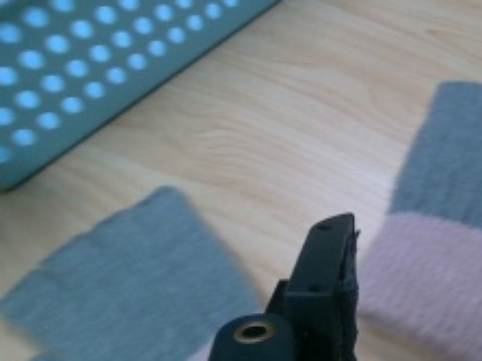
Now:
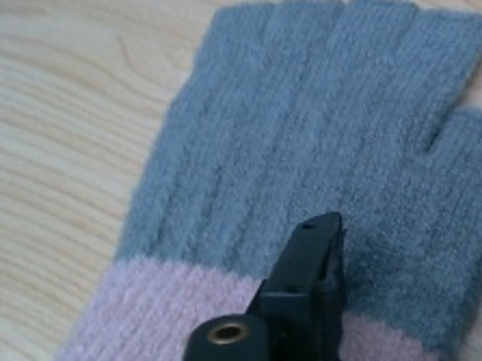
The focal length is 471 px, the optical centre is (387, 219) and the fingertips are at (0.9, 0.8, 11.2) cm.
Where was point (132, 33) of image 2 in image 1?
[379, 88]
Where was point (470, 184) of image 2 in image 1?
out of view
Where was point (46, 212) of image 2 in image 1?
[328, 185]
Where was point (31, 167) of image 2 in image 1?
[316, 157]
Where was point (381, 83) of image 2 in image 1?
out of view
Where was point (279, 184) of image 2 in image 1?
out of view
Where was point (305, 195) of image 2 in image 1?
out of view
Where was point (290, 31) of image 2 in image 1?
out of view
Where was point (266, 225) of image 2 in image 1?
out of view
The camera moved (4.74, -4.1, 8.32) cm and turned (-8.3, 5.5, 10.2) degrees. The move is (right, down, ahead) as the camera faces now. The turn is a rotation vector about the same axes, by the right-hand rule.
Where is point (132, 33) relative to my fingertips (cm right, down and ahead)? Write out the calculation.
In image 1: (379, 88)
Lens distortion: small
Without the rotation = (379, 88) rotated by (8.3, -5.5, -10.2) degrees = (301, 18)
Parallax in x = 301 - 132 = 169 px
Pixels from centre = 301 - 387 = -86 px
Depth = (focal length · move right - pixels from centre · move ahead) / parallax = (471 · 4.74 - (-86) · 8.32) / 169 = (2232.54 - (-715.52)) / 169 = 2948.06 / 169 = 17.4 cm
Right of the camera ≈ -9.5 cm
Down from the camera ≈ -7.0 cm
From the fingertips = (right, down, depth) - fingertips = (-9.5, -7.0, 17.4) - (0.9, 0.8, 11.2) = (-10.4, -7.8, 6.2) cm
Is that point where the fingertips would close? no
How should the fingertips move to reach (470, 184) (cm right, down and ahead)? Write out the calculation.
In image 1: out of view, so can't triangulate
Estimated depth ≈ 10.4 cm
Right of the camera = (x - centre x) · depth / focal length = (470 - 387) · 10.4 / 471 = 1.8 cm
Down from the camera = (y - centre y) · depth / focal length = (184 - 219) · 10.4 / 471 = -0.8 cm
From the fingertips = (right, down, depth) - fingertips = (1.8, -0.8, 10.4) - (0.9, 0.8, 11.2) = (0.9, -1.6, -0.8) cm
Is that point where the fingertips would close? maybe
